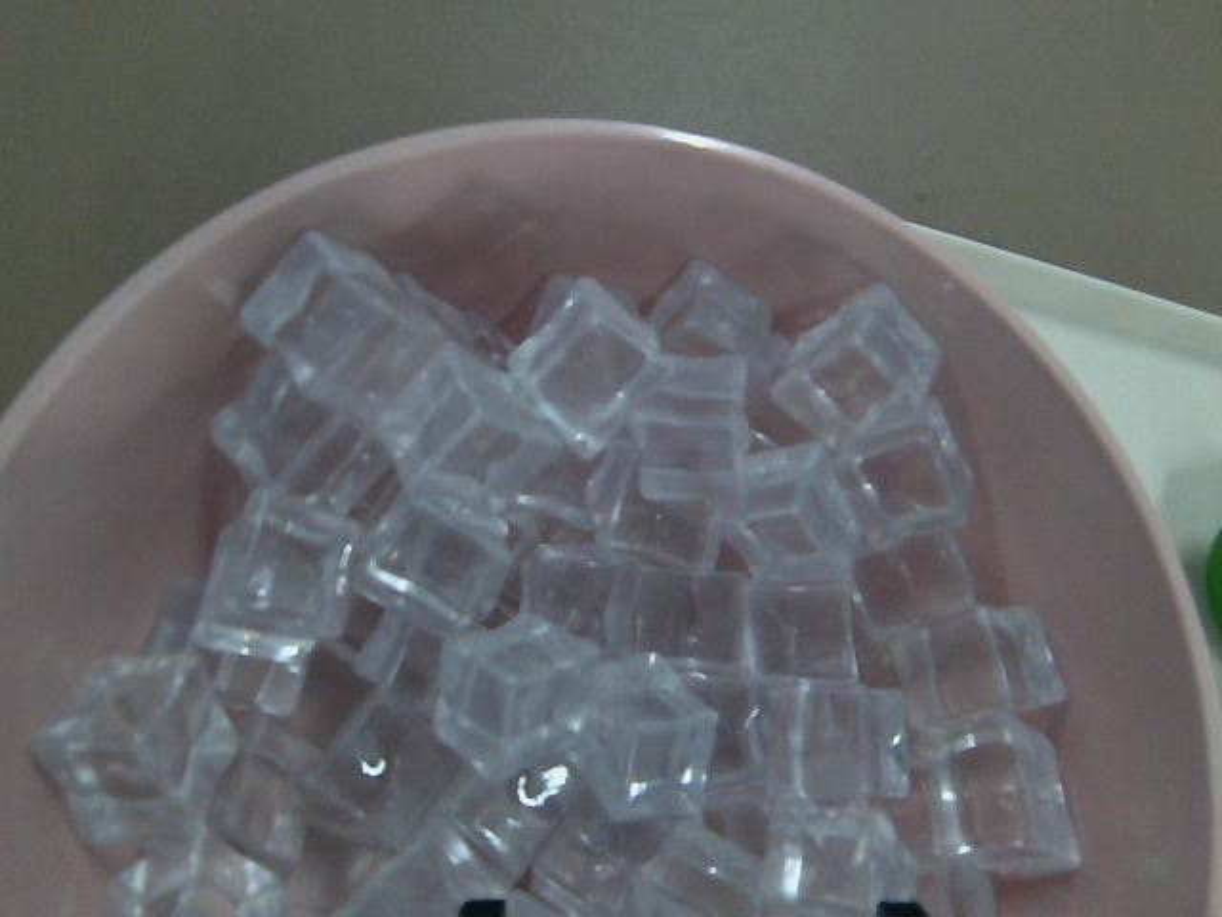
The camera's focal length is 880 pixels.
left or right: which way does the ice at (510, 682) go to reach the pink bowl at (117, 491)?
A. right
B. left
B
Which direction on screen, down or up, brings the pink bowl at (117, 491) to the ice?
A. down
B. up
A
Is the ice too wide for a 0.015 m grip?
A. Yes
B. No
A
